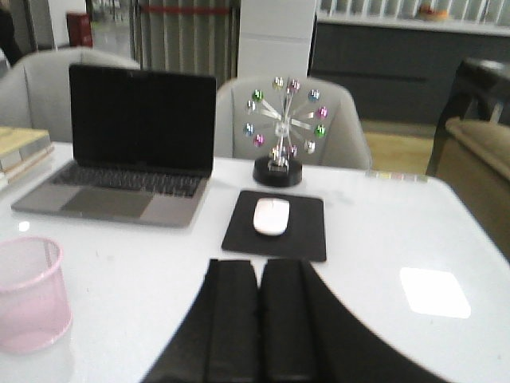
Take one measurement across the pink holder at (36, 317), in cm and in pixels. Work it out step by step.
Real size ≈ 12.2 cm
Edge pixels: (35, 237), (35, 349)
Apparent size = 349 - 237 = 112 px
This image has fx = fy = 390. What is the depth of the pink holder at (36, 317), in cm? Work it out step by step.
Depth = focal length · real size / apparent size = 390 · 12.2 / 112 = 42.5 cm
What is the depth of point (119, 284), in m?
0.534
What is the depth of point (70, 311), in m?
0.475
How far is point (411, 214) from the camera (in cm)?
75.0
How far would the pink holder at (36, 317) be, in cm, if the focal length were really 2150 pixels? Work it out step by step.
Depth = focal length · real size / apparent size = 2150 · 12.2 / 112 = 234.2 cm
